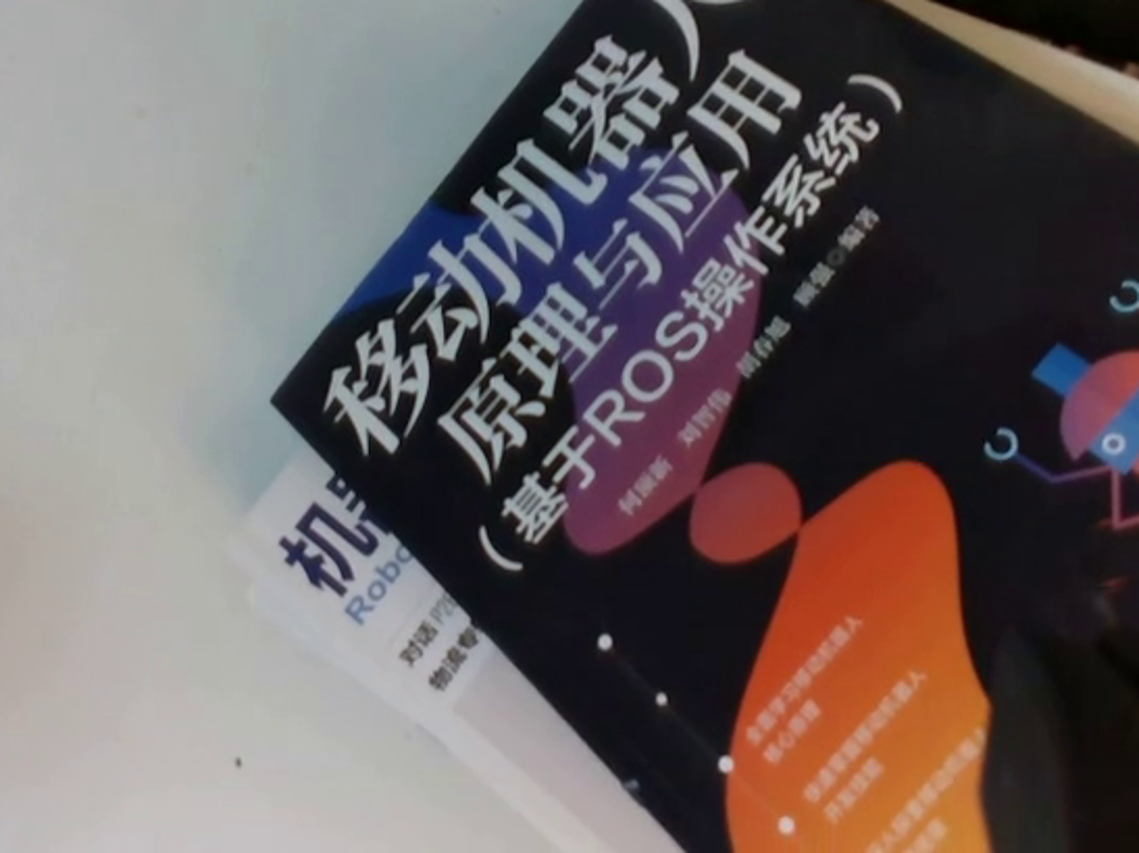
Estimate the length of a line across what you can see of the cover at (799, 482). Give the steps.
Physical span ≈ 17.5 cm
Opposite edges: (591, 746), (1087, 120)
Span in pixels = √((1087 − 591)² + (746 − 120)²) = 799 px
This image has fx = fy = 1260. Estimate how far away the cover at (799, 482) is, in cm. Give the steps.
Depth = focal length × physical span / span in pixels = 1260 × 17.5 / 799 = 27.6 cm
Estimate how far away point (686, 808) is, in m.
0.270
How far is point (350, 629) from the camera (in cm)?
34.5
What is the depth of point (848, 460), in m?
0.275
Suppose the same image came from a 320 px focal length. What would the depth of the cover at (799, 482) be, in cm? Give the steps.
Depth = focal length × physical span / span in pixels = 320 × 17.5 / 799 = 7.0 cm
